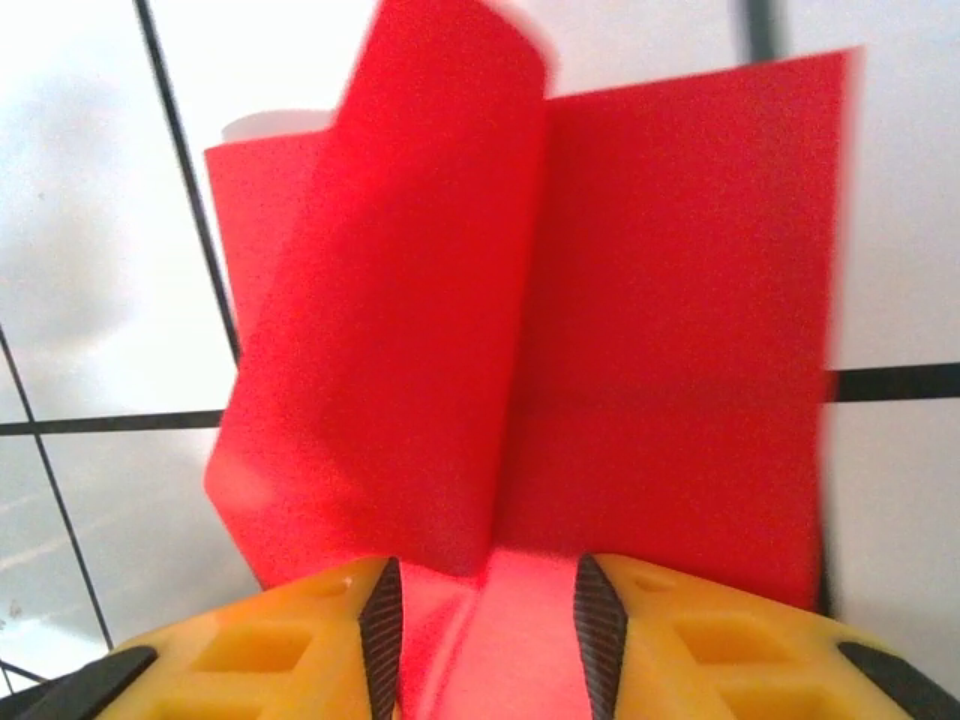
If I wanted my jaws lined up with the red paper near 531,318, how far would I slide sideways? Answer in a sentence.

To line the gripper up with the red paper near 531,318, it needs to move 0.5 cm to the right.

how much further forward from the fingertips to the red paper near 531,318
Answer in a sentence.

Along the gripper's pointing direction, the red paper near 531,318 lies ahead of the fingertips by 1.1 cm.

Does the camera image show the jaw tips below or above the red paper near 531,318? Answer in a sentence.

The jaw tips appear below the red paper near 531,318 in the camera image.

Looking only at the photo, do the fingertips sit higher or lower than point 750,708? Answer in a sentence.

The fingertips are higher in the photo.

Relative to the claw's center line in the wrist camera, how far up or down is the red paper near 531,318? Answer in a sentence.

In the wrist camera image, the vertical offset of the red paper near 531,318 from the gripper's pointing line is 4.1 cm up.

